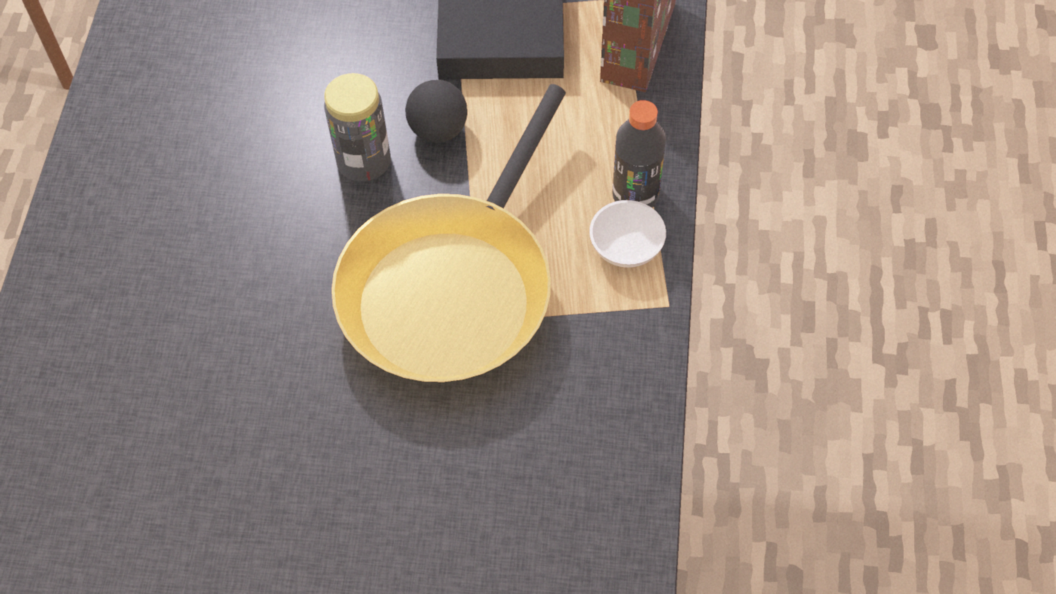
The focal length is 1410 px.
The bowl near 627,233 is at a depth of 163 cm.
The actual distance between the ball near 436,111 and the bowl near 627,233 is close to 26 cm.
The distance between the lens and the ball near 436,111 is 164 cm.
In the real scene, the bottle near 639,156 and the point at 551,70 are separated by 24 cm, point to point.
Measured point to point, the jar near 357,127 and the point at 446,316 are 23 cm apart.
